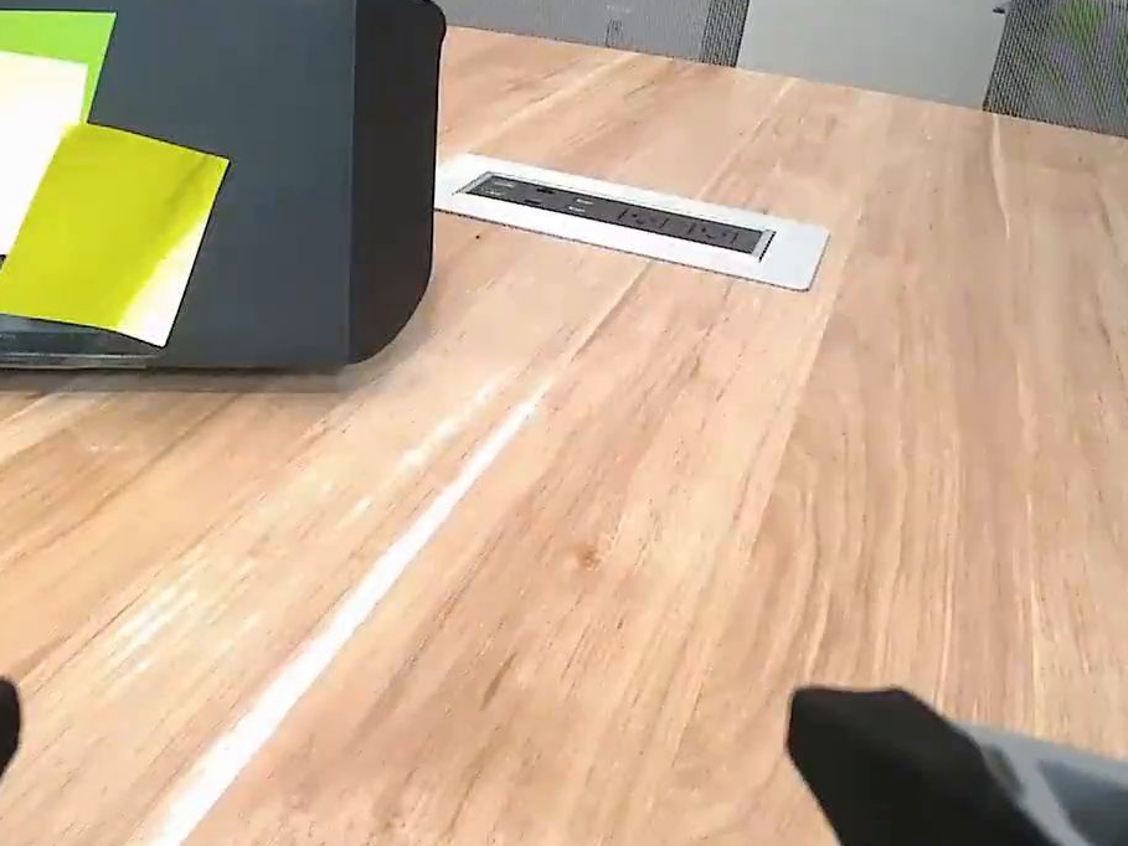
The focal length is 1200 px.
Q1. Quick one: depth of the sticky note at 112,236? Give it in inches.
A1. approximately 17.9 in

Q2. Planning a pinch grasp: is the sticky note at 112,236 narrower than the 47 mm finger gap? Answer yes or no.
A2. no

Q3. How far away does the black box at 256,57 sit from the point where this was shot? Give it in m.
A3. approximately 0.453 m

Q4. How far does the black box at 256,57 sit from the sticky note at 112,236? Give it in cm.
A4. approximately 8.7 cm

